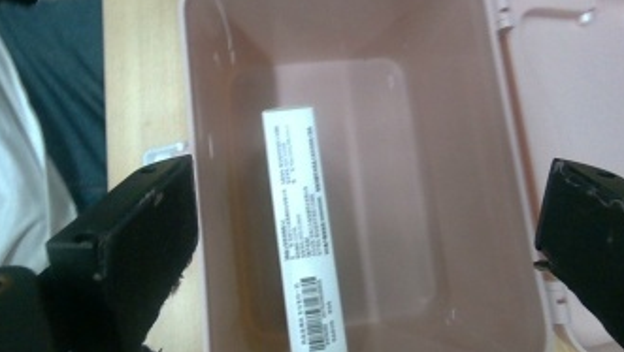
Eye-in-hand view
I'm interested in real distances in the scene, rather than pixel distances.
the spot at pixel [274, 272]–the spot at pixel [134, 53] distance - 196 millimetres.
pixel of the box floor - [379, 172]
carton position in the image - [304, 236]
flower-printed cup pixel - Not in the image.
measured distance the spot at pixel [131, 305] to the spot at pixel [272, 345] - 231 millimetres.
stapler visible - No.
